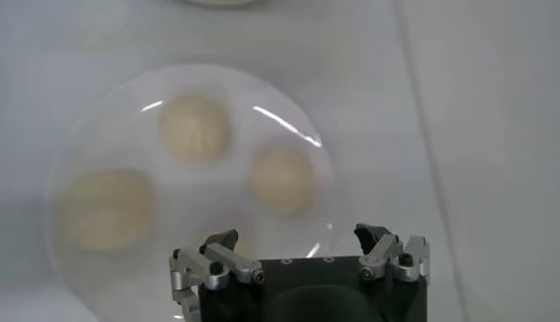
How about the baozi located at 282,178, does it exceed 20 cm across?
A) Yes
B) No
B
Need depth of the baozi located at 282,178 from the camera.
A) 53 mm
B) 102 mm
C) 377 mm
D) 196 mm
C
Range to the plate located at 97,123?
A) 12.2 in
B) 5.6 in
A
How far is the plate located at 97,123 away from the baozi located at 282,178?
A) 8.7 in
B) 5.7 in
A
